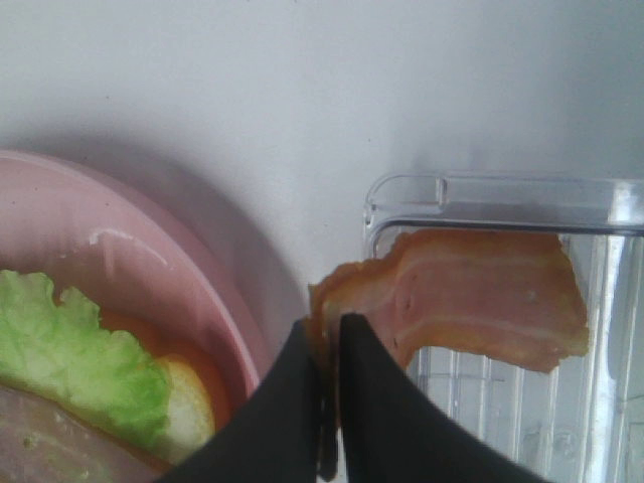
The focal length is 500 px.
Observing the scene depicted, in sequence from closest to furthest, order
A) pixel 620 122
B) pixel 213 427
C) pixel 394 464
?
1. pixel 394 464
2. pixel 620 122
3. pixel 213 427

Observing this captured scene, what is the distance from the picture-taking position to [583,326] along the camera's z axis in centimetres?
16.7

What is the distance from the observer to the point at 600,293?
0.170 metres

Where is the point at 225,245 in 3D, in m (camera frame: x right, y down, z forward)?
(-0.038, 0.008, 0.197)

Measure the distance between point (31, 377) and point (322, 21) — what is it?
0.170m

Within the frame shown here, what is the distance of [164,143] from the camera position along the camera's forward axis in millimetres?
196

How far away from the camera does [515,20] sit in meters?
0.164

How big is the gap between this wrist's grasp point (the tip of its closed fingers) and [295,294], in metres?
0.074

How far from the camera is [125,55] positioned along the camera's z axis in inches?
7.62

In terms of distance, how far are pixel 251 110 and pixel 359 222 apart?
58 millimetres

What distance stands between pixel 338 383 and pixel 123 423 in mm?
117

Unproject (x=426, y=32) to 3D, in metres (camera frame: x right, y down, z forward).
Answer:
(0.035, -0.064, 0.170)

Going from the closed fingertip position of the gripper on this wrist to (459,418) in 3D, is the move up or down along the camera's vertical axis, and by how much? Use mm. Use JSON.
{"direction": "down", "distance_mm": 41}

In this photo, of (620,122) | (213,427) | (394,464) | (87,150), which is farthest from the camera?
(87,150)

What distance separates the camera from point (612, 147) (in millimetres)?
163

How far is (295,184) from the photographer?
187mm

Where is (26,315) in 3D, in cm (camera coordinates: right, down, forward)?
(-10.9, 3.4, 18.7)

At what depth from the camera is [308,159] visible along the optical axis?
0.606ft

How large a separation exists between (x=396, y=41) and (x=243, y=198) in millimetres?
79

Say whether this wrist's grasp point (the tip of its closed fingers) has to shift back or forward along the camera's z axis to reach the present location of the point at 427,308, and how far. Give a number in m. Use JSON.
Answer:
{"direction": "forward", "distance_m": 0.051}

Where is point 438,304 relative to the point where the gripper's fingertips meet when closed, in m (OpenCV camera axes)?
(0.039, -0.004, 0.051)

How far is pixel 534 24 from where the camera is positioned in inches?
6.40

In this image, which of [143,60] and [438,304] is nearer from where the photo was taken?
[438,304]

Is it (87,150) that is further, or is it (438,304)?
(87,150)

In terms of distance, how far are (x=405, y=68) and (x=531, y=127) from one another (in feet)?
0.152

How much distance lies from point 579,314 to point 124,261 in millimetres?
166
